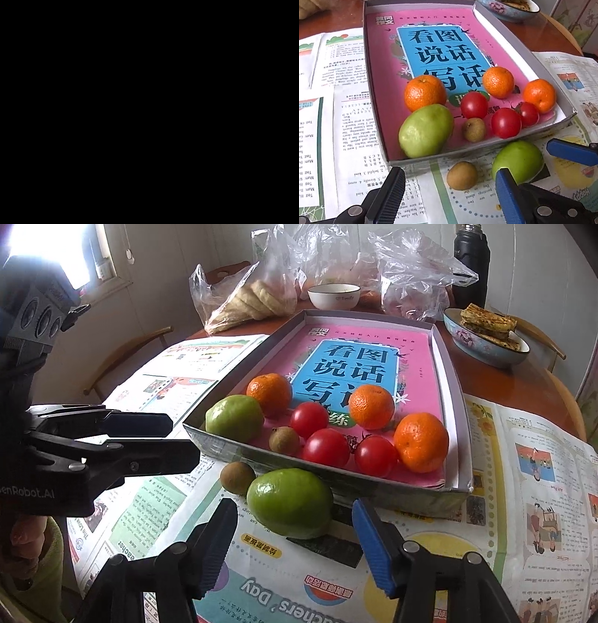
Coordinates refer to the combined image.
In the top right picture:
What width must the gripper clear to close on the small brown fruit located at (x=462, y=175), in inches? about 1.1 inches
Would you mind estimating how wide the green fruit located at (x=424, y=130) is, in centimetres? about 4.5 centimetres
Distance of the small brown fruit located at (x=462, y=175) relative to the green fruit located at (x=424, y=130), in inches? about 1.9 inches
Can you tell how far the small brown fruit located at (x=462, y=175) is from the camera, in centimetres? about 16.0 centimetres
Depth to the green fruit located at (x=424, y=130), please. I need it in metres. about 0.149 metres
